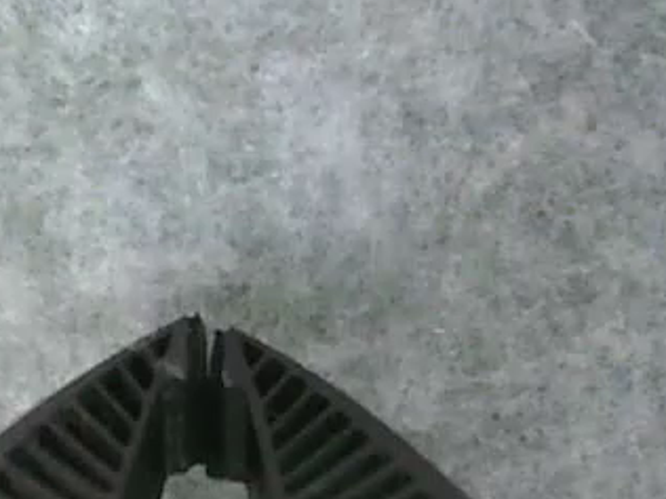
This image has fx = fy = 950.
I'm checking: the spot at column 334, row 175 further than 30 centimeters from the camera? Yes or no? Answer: No
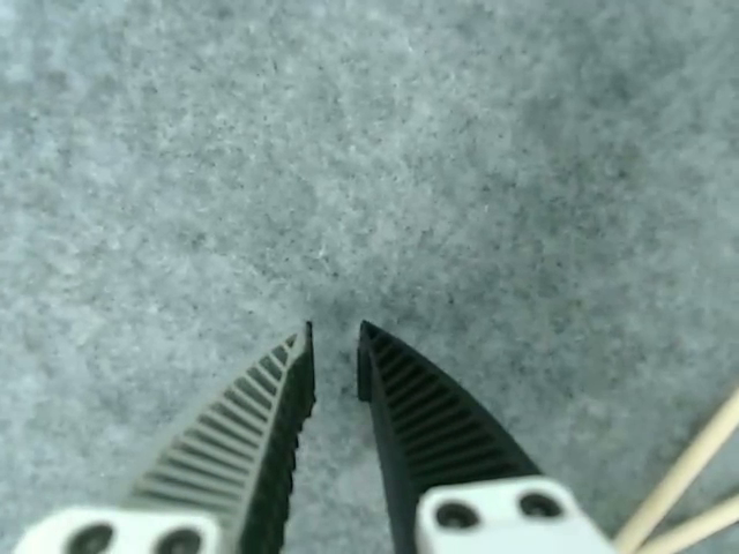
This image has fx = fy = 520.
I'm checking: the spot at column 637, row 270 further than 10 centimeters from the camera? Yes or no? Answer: Yes
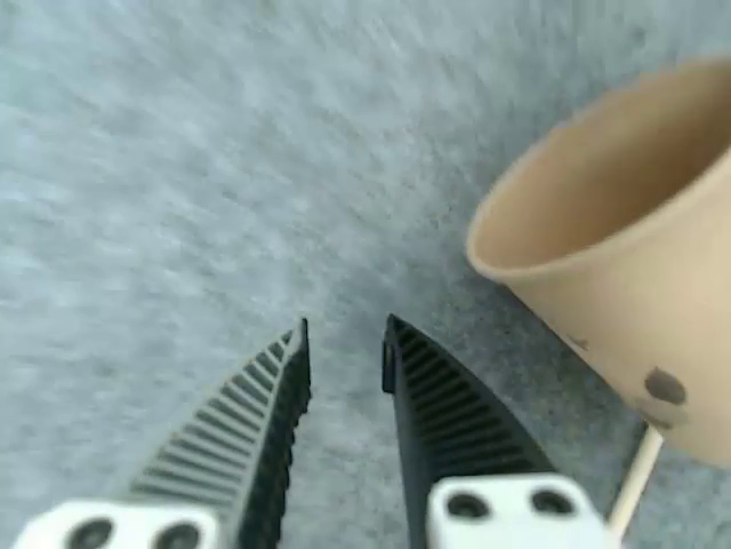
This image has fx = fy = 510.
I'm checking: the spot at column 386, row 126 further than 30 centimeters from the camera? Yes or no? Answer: No
